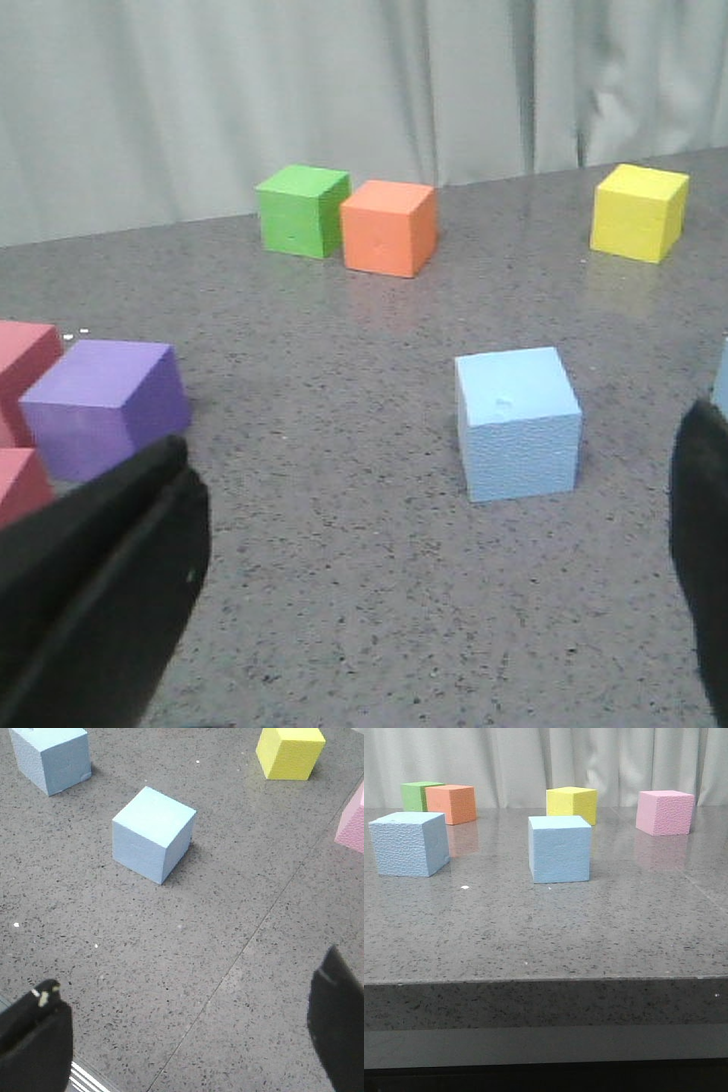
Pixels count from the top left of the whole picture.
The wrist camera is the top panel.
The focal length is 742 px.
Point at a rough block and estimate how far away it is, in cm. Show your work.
Location: (517, 422)
Edge pixels: (512, 351), (527, 496)
Apparent size = sqrt((527 - 512)^2 + (496 - 351)^2) = 146 px
True size ≈ 8.2 cm
Distance from the camera = focal length * true size / apparent size = 742 * 8.2 / 146 = 41.7 cm
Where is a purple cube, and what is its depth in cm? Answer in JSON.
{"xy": [102, 407], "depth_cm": 40.2}
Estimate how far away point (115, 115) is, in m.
0.673
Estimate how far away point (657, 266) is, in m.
0.636
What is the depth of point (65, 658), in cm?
7.0
